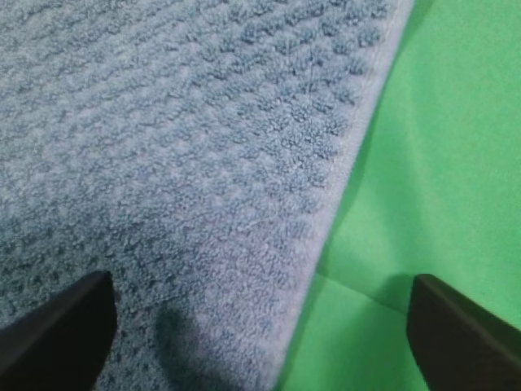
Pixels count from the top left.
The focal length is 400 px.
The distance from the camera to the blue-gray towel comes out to 13.4 cm.
